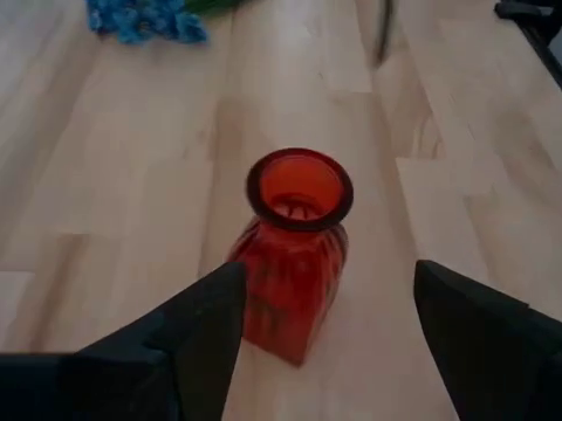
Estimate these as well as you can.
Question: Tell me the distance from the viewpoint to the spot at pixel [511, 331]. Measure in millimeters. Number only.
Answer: 64

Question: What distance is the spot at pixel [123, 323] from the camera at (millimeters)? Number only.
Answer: 209

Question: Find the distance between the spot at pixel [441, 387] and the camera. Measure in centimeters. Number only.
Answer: 20.1

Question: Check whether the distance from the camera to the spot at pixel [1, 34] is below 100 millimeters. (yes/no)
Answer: no

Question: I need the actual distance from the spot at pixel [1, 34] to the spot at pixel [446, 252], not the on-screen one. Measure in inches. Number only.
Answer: 16.5

